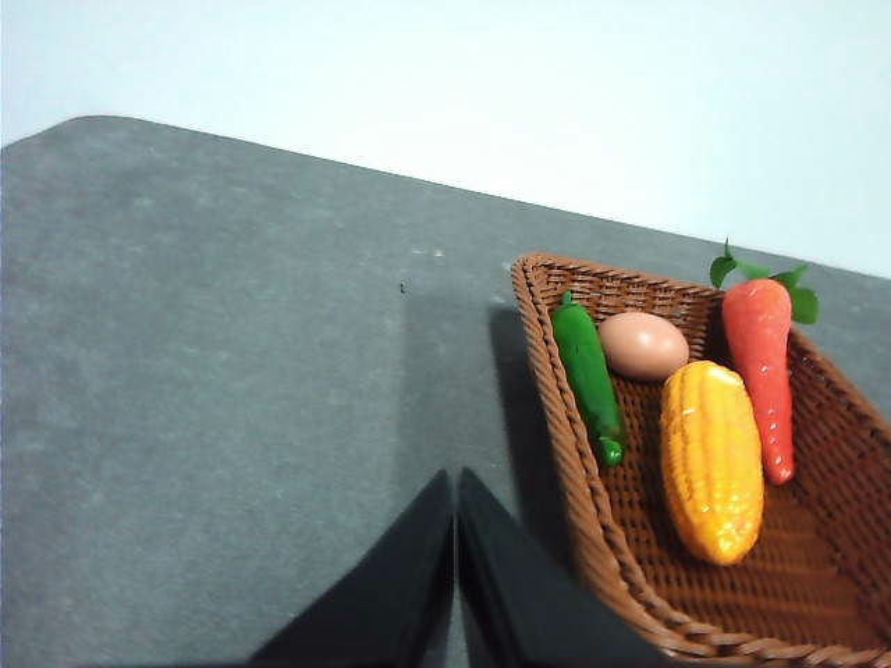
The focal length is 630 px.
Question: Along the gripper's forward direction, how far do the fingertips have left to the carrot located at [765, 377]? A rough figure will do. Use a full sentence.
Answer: The approach depth from the fingertips to the carrot located at [765, 377] is about 10 inches.

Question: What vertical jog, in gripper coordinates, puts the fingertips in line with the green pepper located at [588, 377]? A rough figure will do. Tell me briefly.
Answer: It's 3 inches down.

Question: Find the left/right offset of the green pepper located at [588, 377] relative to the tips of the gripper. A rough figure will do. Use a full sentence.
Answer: The TCP must translate sideways to align with the green pepper located at [588, 377], by 3 inches to the right.

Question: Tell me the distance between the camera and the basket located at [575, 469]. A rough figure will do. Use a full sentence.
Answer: From the look of it, the basket located at [575, 469] is 10 inches from the camera.

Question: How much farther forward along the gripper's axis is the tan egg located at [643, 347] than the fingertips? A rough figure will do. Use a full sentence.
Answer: Moving straight along its axis, the tool tip reaches the level of the tan egg located at [643, 347] after 10 inches.

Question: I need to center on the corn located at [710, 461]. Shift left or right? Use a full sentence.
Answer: For alignment with the corn located at [710, 461], the direction of travel is right.

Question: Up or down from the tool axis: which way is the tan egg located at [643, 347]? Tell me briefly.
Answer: Move down.

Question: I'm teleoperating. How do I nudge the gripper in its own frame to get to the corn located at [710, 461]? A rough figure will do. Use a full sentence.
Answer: Move 5 inches to the right, 3 inches down and 6 inches forward.

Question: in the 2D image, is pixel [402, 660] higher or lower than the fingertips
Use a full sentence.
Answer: Pixel [402, 660] is lower in the 2D image.

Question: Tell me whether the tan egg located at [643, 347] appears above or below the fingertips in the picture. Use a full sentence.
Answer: The tan egg located at [643, 347] appears above the fingertips in the picture.

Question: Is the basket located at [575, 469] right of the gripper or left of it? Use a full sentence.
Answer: The basket located at [575, 469] is positioned to the gripper's right.

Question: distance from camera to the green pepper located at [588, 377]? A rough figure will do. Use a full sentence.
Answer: The estimated depth of the green pepper located at [588, 377] from the camera is 14 inches.

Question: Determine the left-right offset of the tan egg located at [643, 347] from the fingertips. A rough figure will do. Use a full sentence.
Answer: Measured sideways from the fingers, the position of the tan egg located at [643, 347] is 5 inches to the right.

